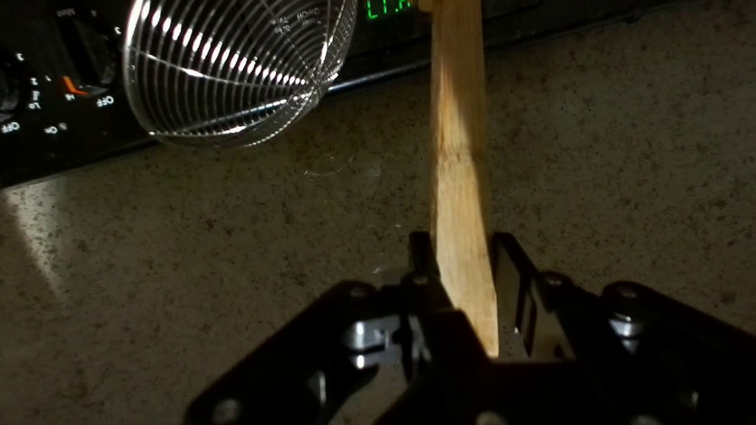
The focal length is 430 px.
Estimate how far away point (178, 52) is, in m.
0.308
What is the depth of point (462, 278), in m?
0.170
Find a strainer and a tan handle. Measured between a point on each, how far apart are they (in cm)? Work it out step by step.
Strainer: pixel (232, 61), depth ≈ 32.5 cm
Tan handle: pixel (460, 198), depth ≈ 17.4 cm
Gap in the image plane ≈ 18.0 cm
Depth gap = 32.5 − 17.4 = 15.1 cm
Total distance = √(gap in the image plane² + depth gap²) = √(18.0² + 15.1²) = 23.5 cm
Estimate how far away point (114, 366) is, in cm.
43.1
